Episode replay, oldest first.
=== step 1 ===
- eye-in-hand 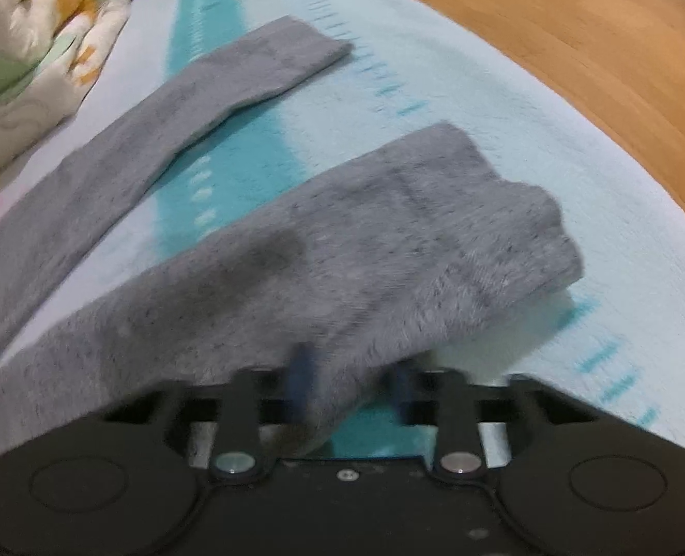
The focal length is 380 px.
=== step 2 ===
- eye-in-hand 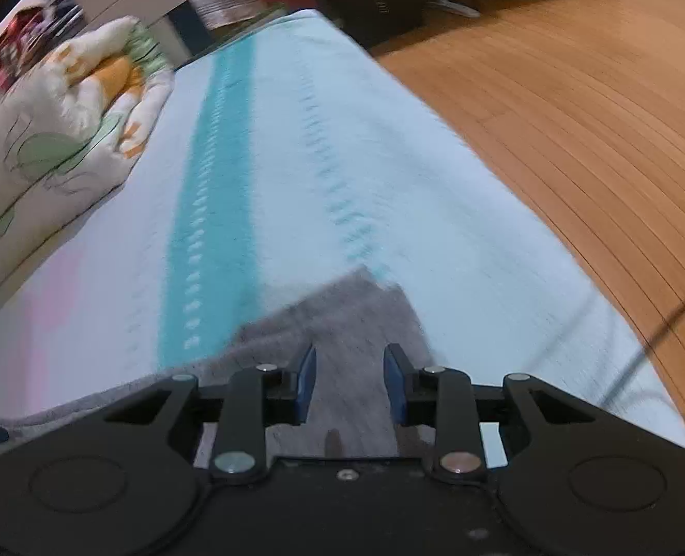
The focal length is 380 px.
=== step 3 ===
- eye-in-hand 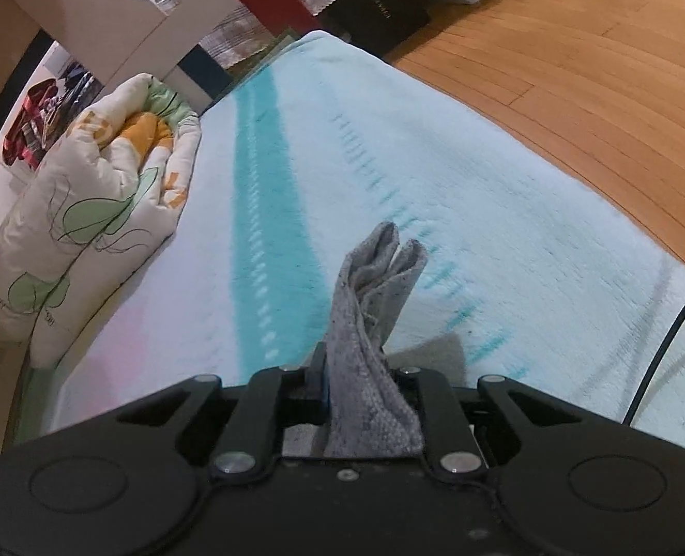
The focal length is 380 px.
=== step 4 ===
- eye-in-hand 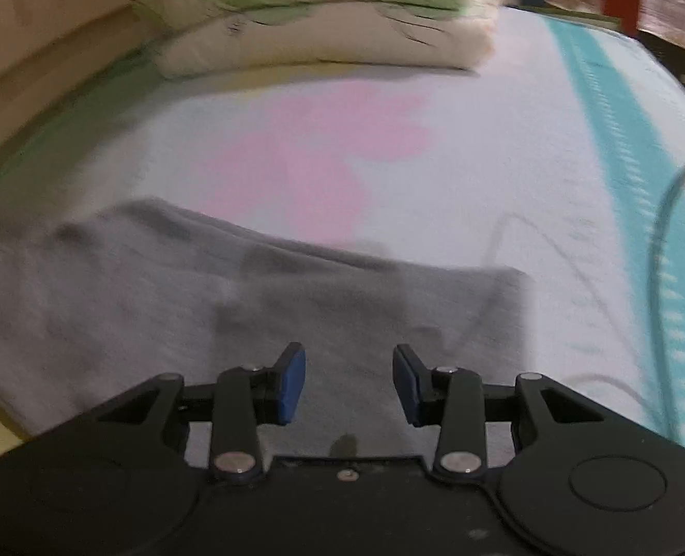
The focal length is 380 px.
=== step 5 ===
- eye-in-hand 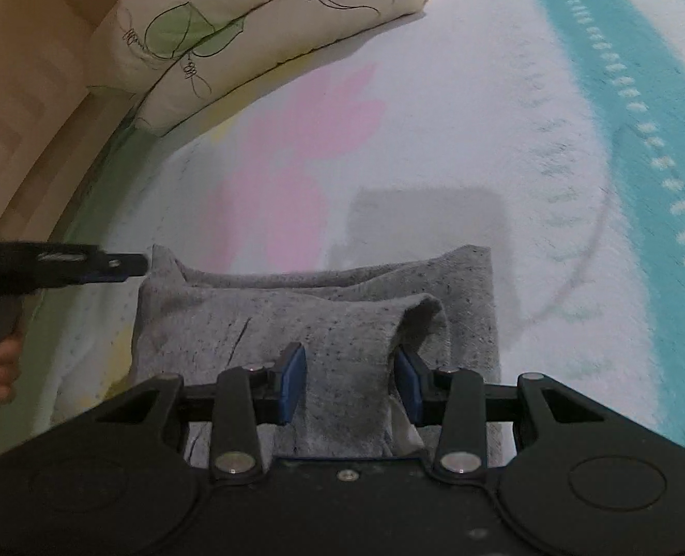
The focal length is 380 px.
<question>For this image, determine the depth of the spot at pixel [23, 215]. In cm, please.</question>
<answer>It's about 69.2 cm away.</answer>
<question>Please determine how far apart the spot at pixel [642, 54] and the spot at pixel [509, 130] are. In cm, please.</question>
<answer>It's about 14.7 cm.</answer>
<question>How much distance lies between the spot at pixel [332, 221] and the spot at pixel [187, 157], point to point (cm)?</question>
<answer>Around 34.8 cm.</answer>
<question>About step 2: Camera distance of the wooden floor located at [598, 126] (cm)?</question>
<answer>Maybe 72.1 cm.</answer>
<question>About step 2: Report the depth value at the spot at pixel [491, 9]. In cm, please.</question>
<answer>Roughly 127.3 cm.</answer>
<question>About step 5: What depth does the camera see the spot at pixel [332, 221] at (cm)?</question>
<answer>Around 28.0 cm.</answer>
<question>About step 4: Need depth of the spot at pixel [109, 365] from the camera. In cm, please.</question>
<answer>19.5 cm from the camera.</answer>
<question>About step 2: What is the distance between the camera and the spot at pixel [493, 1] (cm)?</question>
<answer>Estimated at 132.5 cm.</answer>
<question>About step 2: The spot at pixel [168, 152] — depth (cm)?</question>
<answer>49.0 cm.</answer>
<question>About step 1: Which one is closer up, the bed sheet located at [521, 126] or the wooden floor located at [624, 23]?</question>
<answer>Closer: the bed sheet</answer>
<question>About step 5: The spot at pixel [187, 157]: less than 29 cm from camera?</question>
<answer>No.</answer>
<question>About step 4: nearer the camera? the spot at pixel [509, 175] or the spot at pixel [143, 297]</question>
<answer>The spot at pixel [143, 297].</answer>
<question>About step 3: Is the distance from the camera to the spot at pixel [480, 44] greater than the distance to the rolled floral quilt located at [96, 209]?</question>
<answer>Yes.</answer>
